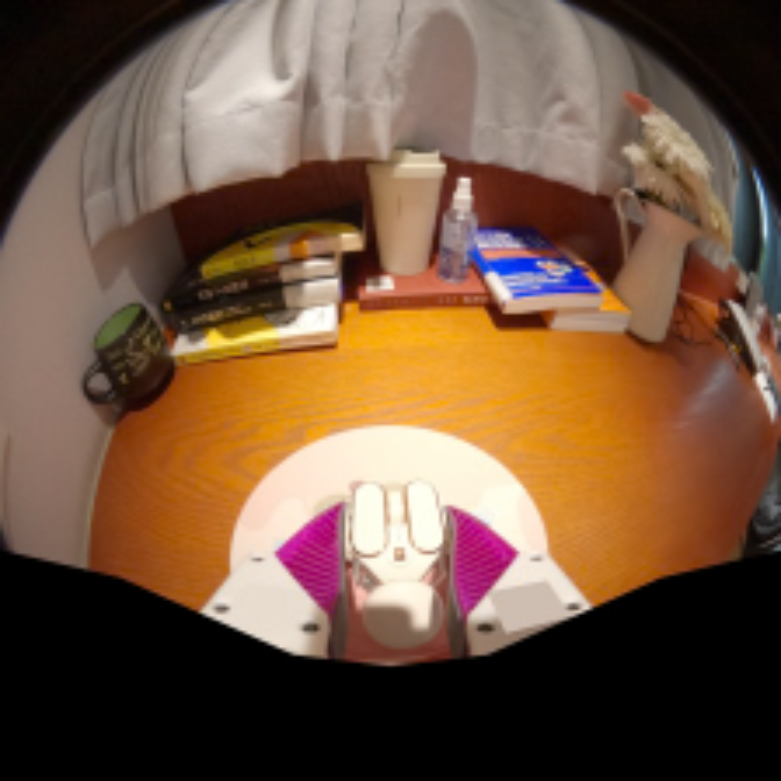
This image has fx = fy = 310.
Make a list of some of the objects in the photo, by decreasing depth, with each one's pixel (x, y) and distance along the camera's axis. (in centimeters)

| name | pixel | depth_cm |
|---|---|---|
| red book | [378, 291] | 35.5 |
| blue book | [524, 273] | 33.5 |
| yellow book | [308, 325] | 30.9 |
| clear spray bottle | [458, 221] | 30.2 |
| white tumbler | [406, 186] | 27.6 |
| white round mat | [319, 475] | 22.5 |

